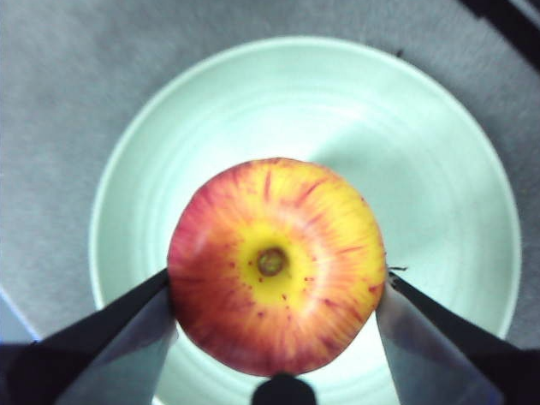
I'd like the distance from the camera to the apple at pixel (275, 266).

Relative to the camera, the apple at pixel (275, 266) sits at a depth of 109 mm.

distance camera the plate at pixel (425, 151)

Judging by eye, the plate at pixel (425, 151) is 189 mm from the camera.

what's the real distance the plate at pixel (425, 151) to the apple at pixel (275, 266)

Between the plate at pixel (425, 151) and the apple at pixel (275, 266), the distance is 118 mm.

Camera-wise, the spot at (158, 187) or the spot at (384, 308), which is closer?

Measured from the camera, the closer of the spot at (158, 187) and the spot at (384, 308) is the spot at (384, 308).

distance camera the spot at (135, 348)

The camera is separated from the spot at (135, 348) by 93 mm.

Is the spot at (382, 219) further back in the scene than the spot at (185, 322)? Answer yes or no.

yes

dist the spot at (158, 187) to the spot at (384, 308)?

In the real scene, the spot at (158, 187) and the spot at (384, 308) are separated by 132 mm, point to point.

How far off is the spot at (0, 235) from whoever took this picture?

The spot at (0, 235) lies at roughly 229 mm from the camera.

